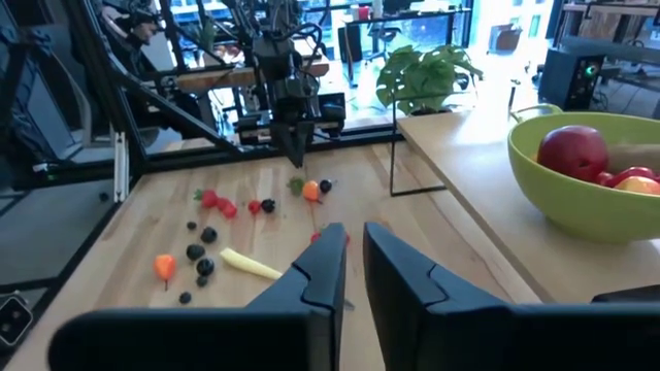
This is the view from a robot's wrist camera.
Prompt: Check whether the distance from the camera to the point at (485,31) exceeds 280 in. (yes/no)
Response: No

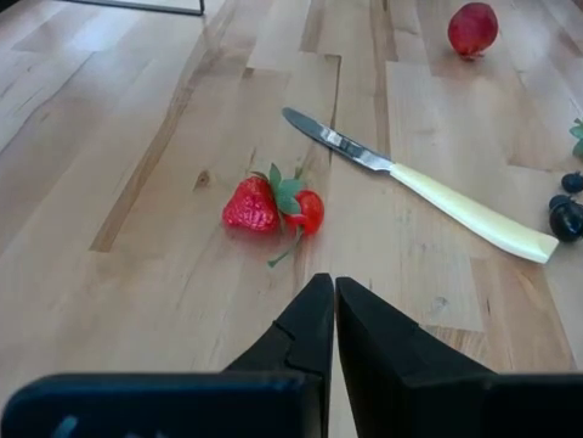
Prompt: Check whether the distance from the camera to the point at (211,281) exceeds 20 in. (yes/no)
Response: No

